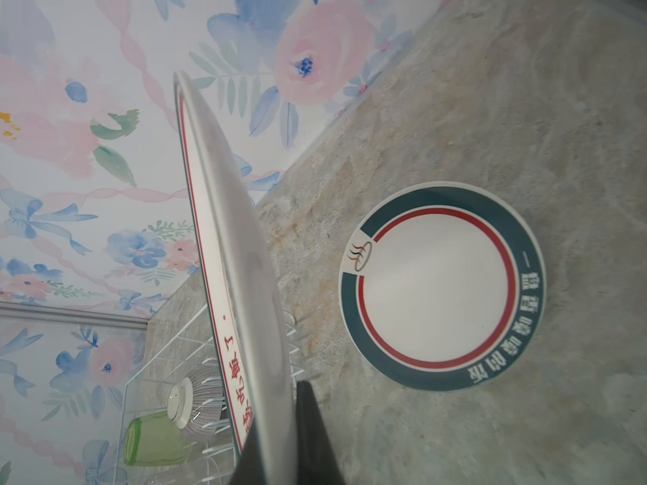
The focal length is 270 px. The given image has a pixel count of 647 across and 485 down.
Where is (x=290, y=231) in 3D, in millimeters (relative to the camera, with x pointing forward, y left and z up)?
(458, 60, 17)

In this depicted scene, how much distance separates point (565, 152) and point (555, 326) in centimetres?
12.8

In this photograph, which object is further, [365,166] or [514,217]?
[365,166]

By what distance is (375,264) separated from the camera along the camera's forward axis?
320 millimetres

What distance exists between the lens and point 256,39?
35.7 cm

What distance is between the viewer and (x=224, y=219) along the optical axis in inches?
2.87

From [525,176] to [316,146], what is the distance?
30.0 centimetres

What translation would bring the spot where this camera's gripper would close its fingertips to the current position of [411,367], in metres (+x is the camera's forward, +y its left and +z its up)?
(0.165, -0.092, -0.055)

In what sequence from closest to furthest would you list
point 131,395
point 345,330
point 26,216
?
point 345,330
point 26,216
point 131,395

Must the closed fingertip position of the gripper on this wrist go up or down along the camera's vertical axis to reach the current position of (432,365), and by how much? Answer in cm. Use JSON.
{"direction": "down", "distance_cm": 4.9}

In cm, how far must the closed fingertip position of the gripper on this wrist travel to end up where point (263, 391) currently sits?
3.3

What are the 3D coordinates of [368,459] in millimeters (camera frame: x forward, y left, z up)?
(279, -43, -201)

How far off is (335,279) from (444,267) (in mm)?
135

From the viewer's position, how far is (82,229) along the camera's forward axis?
0.527 meters

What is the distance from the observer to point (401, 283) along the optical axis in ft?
0.999

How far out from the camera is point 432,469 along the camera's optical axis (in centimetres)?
24.5

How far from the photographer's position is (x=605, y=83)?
9.52 inches

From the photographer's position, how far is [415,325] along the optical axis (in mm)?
279

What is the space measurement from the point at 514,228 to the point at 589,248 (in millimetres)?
44

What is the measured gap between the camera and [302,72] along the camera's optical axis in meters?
0.407

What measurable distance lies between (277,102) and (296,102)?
1.21 inches

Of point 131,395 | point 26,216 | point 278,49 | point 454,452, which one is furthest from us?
point 131,395

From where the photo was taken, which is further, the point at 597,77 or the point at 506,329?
the point at 597,77

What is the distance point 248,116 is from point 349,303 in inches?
12.78

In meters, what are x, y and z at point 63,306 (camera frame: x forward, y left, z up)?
(0.729, 0.796, -0.185)

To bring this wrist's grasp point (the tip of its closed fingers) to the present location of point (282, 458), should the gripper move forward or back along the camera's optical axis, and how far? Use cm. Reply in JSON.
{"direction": "back", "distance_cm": 3.2}

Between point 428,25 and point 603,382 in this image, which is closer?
point 603,382
